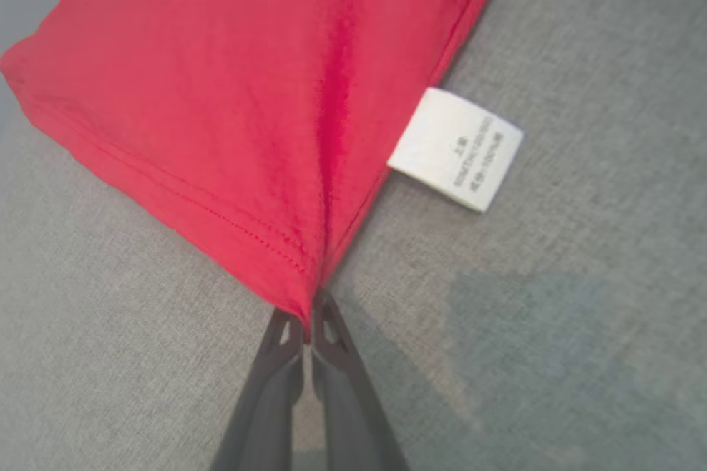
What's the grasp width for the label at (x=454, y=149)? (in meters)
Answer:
0.03m
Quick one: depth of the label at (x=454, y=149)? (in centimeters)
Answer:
10cm
